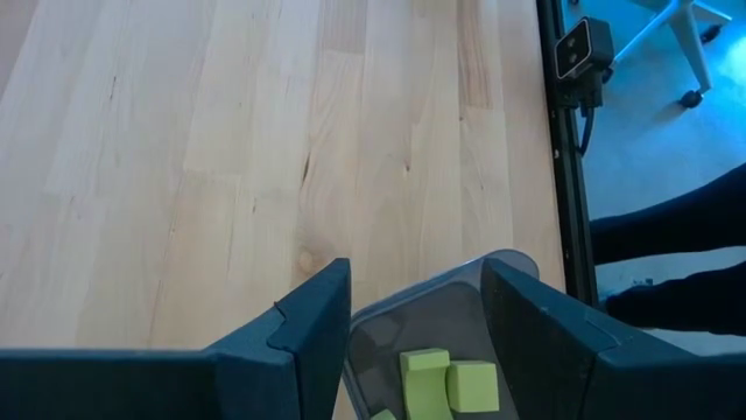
Straight-line range from the fingertips to the grey bin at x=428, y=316: 202 millimetres.
The gripper's remaining advance to be level with the light green block at x=426, y=363 is 114 millimetres.
With the gripper as reference, the light green block at x=426, y=363 sits to the right.
